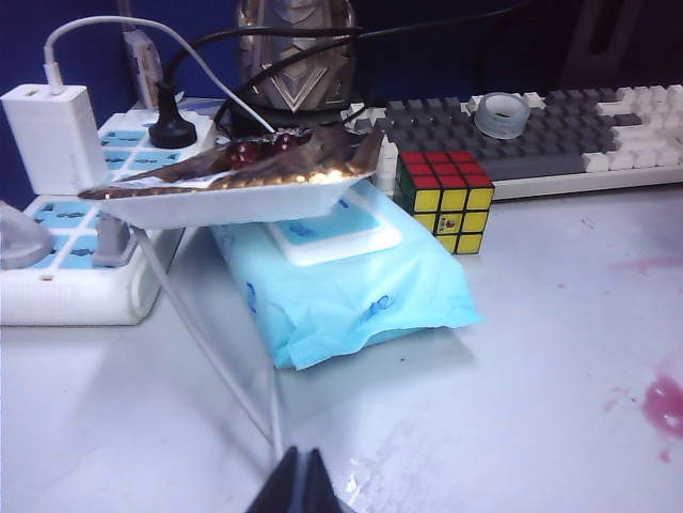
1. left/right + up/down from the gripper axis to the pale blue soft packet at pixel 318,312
Go 8mm to the left and 59mm down.
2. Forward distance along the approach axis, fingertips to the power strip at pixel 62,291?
162mm or so.
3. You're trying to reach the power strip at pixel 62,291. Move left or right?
Left, that's it.
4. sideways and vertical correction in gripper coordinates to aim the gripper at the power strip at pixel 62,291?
Shift 153mm to the left and 69mm down.
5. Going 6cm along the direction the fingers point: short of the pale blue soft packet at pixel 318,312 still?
yes
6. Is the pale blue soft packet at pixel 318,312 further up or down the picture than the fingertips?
The pale blue soft packet at pixel 318,312 is further up in the picture.
